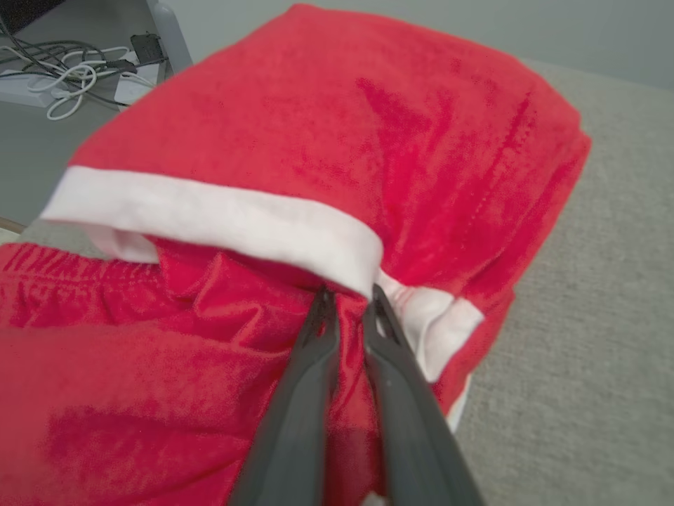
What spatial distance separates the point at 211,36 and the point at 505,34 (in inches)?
17.32

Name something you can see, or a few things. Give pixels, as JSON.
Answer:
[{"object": "white band", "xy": [212, 221]}]

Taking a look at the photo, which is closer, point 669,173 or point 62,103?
point 669,173

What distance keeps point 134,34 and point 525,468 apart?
3.868 ft

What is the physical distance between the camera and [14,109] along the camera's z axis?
793mm

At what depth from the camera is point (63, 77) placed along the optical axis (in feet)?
2.517

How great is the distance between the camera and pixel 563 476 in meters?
0.084

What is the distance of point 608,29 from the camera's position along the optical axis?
353mm

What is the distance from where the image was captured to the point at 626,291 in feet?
0.359

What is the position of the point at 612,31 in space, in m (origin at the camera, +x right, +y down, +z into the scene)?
(0.308, -0.249, 0.351)

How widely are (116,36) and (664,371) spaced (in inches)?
47.98

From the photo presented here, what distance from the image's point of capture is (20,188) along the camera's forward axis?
2.187 feet

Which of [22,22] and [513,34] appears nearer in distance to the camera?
[513,34]

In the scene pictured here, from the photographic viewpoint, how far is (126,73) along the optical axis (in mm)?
797

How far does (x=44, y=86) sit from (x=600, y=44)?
1.069 m

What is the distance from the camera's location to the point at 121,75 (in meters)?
0.810

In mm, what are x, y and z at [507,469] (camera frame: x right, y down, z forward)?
(43, 54, 84)

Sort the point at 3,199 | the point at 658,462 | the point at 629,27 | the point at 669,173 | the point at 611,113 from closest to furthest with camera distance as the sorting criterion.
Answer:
the point at 658,462
the point at 669,173
the point at 611,113
the point at 629,27
the point at 3,199
